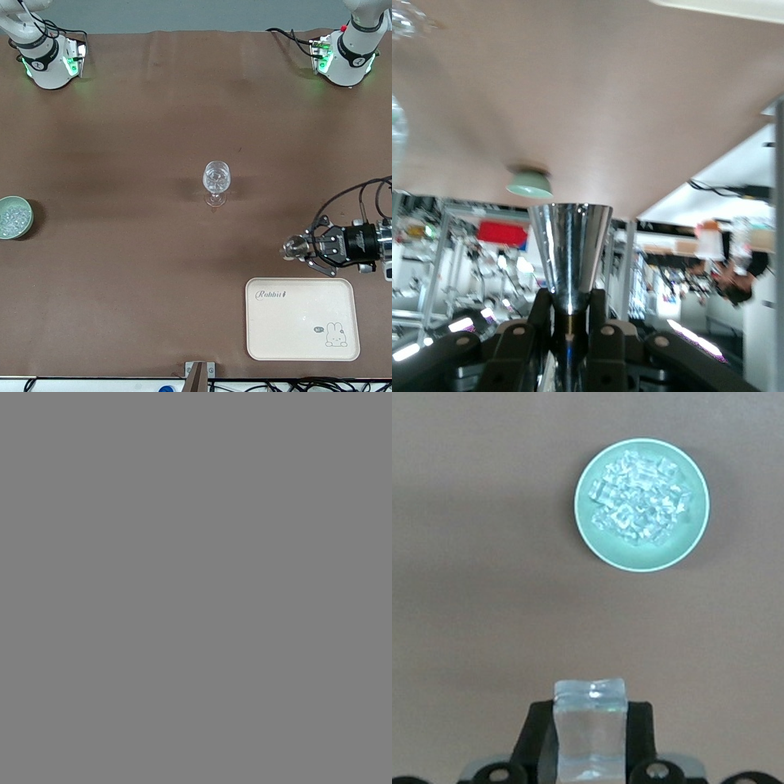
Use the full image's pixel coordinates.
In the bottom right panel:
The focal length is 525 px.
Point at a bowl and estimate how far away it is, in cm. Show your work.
Position in the image: (641, 504)
Opposite edges: (575, 505), (709, 505)
Apparent span = 709 - 575 = 134 px
True span ≈ 13.7 cm
Distance = focal length * true span / apparent span = 525 * 13.7 / 134 = 53.7 cm
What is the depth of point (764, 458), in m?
0.562
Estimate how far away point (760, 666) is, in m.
0.610
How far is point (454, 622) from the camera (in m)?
0.607
